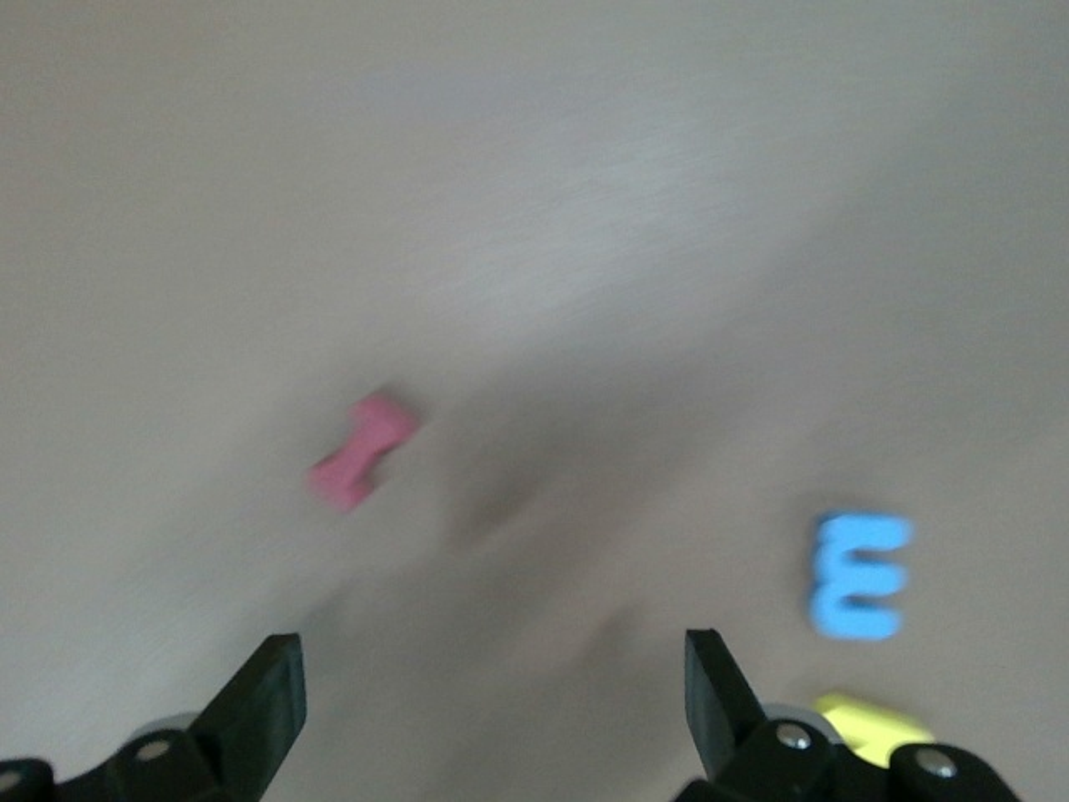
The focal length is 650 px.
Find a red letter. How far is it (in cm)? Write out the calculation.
Position in the image: (361, 450)
Endpoints: (326, 499), (400, 398)
Size in pixels = sqrt((400 - 326)^2 + (499 - 398)^2) = 125 px
Physical size: about 3.9 cm
Depth = focal length * physical size / size in pixels = 650 * 3.9 / 125 = 20.3 cm
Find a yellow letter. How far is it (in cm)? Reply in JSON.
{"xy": [872, 725], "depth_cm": 19.8}
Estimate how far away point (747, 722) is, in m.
0.11
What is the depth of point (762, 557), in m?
0.20
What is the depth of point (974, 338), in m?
0.20
